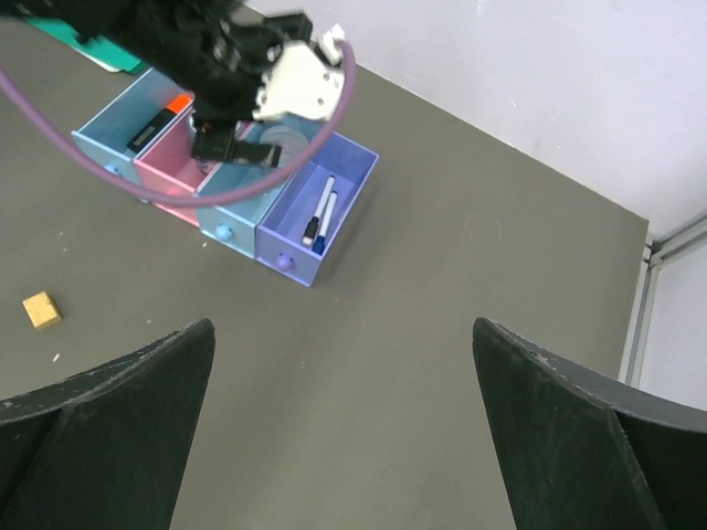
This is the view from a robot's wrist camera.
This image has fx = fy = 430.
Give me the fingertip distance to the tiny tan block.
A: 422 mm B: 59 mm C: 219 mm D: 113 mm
A

